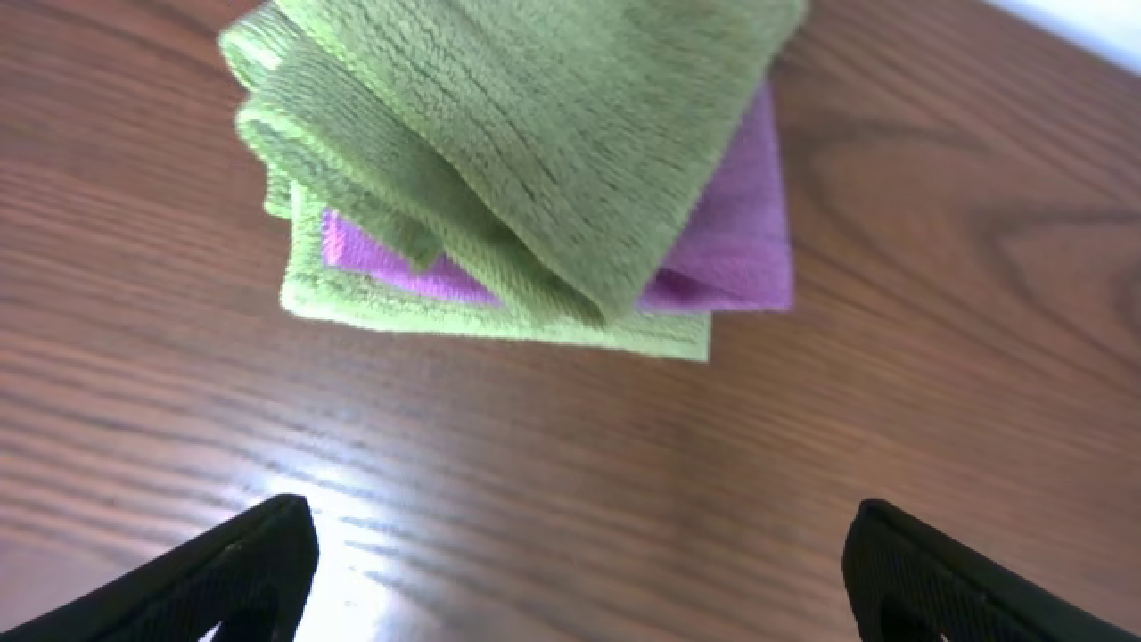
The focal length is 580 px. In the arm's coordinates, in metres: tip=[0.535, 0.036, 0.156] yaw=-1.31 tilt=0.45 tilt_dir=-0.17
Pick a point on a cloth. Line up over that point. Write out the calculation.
Cloth: at (726, 268)
Where the gripper would land: (498, 382)
Gap right in the picture ≈ 0.072 m
Gap up in the picture ≈ 0.047 m
Picture right, in the arm's axes = (cos(yaw), sin(yaw)) = (cos(-1.31), sin(-1.31)) = (0.258, -0.966)
Picture up, in the arm's axes = (-sin(yaw), cos(yaw)) = (0.966, 0.258)
Move = gap right × picture right + gap up × picture up = 0.072 × (0.258, -0.966) + 0.047 × (0.966, 0.258) = (0.064, -0.057) m
Goal = tip + move = (0.535, 0.036) + (0.064, -0.057) = (0.599, -0.021) m
Distance to move = √(0.064² + (-0.057)²) = 0.086 m
Lined up to begin with (within 0.02 m)? 0.086 ≥ 0.02, so no
